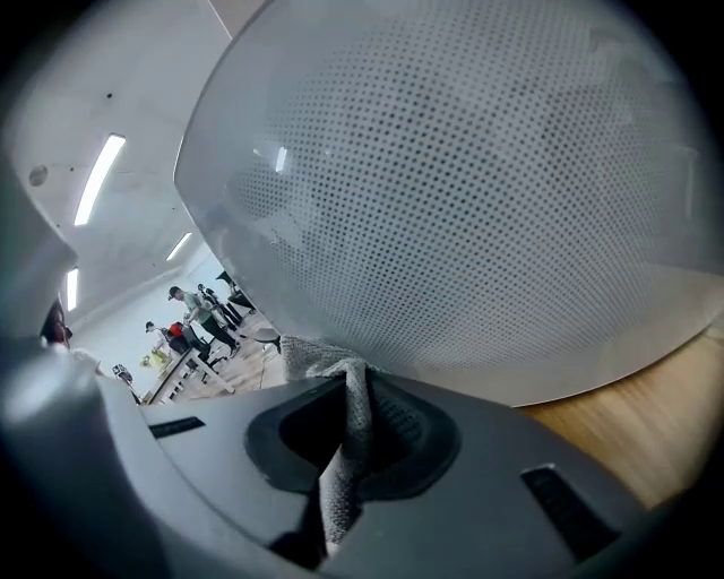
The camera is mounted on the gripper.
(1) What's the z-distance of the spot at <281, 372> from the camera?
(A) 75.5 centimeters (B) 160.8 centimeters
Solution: B
